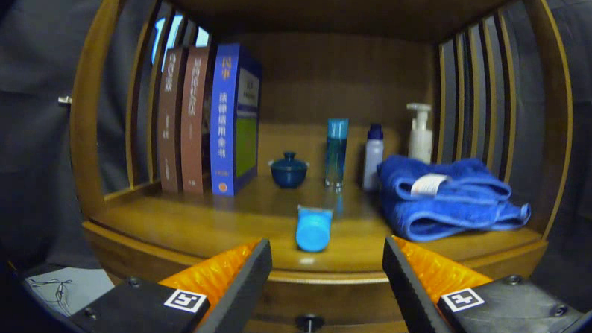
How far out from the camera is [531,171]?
1.686 feet

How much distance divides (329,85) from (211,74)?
0.813ft

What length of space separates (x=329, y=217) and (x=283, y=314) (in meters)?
0.121

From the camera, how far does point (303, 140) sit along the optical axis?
0.503 m

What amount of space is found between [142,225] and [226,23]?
443 millimetres

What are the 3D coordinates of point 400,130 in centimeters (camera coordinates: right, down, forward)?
(22.0, -8.5, 48.1)

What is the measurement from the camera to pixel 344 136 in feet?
1.312

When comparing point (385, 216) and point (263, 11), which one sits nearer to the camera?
point (385, 216)

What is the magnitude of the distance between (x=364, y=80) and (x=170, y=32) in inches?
15.60

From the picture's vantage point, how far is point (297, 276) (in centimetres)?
17.3

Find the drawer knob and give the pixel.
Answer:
[308,331]

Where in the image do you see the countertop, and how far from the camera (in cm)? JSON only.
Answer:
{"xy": [180, 225], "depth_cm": 25.1}

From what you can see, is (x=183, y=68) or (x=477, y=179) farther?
(x=183, y=68)

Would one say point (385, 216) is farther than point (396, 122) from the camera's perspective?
No

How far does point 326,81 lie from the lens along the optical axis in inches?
18.75

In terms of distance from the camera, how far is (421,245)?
212mm

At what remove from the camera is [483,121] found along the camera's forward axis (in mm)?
317

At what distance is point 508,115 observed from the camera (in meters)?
0.234

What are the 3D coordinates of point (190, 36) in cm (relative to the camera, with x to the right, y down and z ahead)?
(-21.7, -27.9, 38.0)
